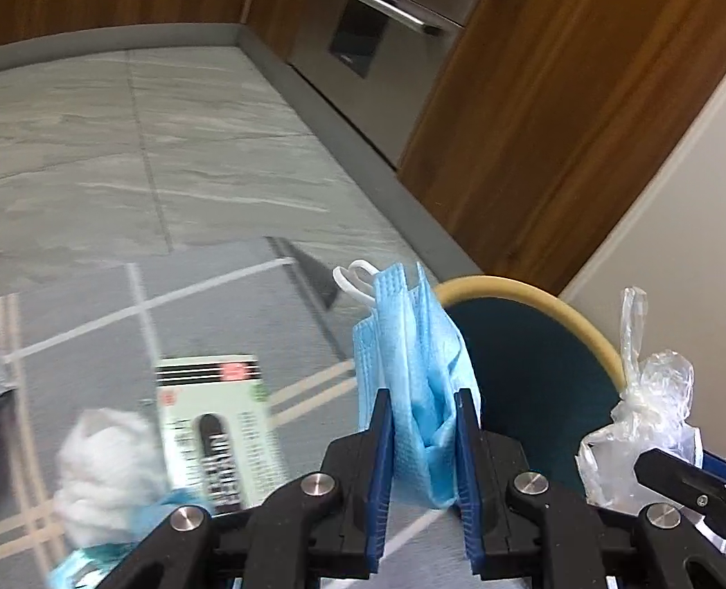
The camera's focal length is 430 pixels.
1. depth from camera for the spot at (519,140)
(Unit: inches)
22.6 inches
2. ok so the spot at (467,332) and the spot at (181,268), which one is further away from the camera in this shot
the spot at (467,332)
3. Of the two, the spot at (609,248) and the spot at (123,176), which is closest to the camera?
the spot at (609,248)
